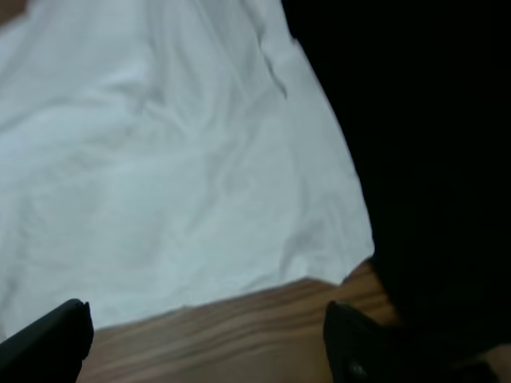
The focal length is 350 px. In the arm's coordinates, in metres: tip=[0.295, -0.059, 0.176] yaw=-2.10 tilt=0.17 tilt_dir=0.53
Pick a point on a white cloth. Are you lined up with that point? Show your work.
White cloth: pixel (112, 169)
Spot straight below the gripper: (244, 154)
Error right in the image ≈ -0.112 m
Error up in the image ≈ -0.018 m
Image right, in the arm's axes = (cos(yaw), sin(yaw)) = (cos(-2.10), sin(-2.10)) = (-0.505, -0.863)
Image up, in the arm's axes = (-sin(yaw), cos(yaw)) = (0.863, -0.505)
Move = error right × image right + error up × image up = -0.112 × (-0.505, -0.863) + (-0.018) × (0.863, -0.505) = (0.041, 0.106) m
Goal = tip + move = (0.295, -0.059) + (0.041, 0.106) = (0.336, 0.047) m
Length of the move = √(0.041² + 0.106²) = 0.114 m
Lined up (within 0.02 m)? 0.114 ≥ 0.02, so no
